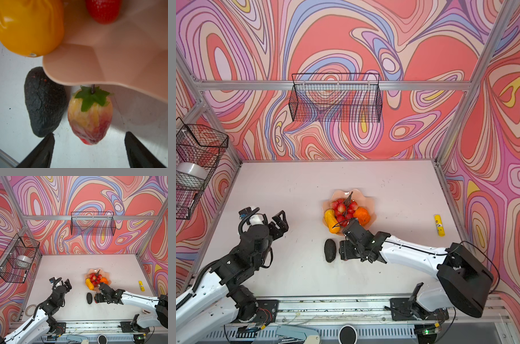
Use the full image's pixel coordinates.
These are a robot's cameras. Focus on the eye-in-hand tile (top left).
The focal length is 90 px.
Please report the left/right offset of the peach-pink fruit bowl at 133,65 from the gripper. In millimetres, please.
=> right by 40mm
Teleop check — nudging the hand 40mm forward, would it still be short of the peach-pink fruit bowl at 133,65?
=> no
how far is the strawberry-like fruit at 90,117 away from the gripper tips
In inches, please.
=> 0.9in
